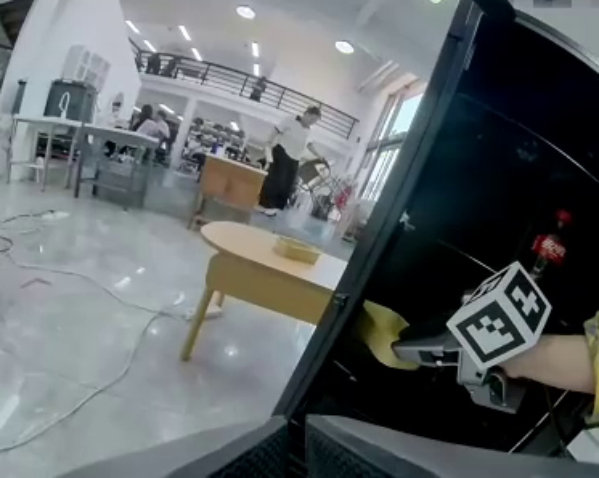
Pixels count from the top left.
> For this image, determine the depth of the spot at (x=309, y=385).
1: 21.5 cm
2: 32.9 cm
2
> What distance separates the spot at (x=98, y=190) from the camera?
1: 233.0 cm
2: 499.8 cm
3: 1072.0 cm
1
> Estimate the real-world distance between the spot at (x=82, y=347) and the spot at (x=326, y=320).
1: 207.9 cm
2: 131.5 cm
3: 83.2 cm
3
